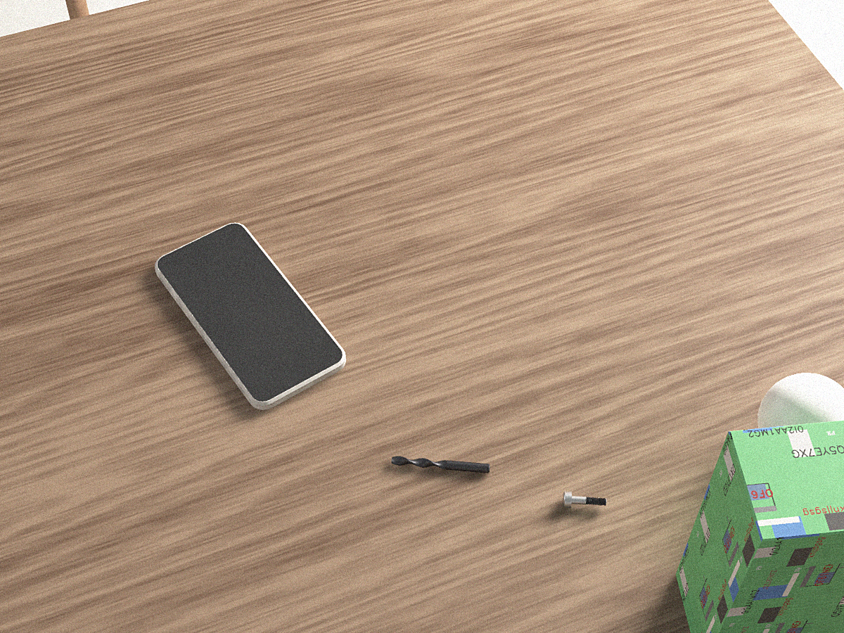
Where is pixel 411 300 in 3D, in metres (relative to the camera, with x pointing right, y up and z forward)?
(-0.007, 0.010, 0.905)

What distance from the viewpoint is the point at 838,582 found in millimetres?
677

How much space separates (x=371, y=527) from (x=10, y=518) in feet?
0.698

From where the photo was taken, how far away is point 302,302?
893 mm

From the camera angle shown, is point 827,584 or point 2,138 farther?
point 2,138

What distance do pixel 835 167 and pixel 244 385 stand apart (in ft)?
1.491

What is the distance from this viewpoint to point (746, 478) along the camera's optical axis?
64.7cm

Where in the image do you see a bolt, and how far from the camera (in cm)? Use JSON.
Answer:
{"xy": [581, 500], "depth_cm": 81.0}

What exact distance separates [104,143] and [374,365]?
0.277 metres

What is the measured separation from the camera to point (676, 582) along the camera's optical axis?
2.579 feet

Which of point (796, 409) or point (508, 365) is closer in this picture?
point (796, 409)

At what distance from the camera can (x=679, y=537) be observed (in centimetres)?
80.4

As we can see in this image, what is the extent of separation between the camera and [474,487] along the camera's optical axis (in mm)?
822

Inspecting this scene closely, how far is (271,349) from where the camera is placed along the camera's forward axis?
0.870 meters

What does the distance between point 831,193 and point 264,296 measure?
40.8cm

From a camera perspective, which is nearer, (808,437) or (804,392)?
(808,437)

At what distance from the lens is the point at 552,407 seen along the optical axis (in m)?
0.857

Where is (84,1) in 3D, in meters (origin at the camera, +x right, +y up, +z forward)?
(-0.472, 0.441, 1.909)
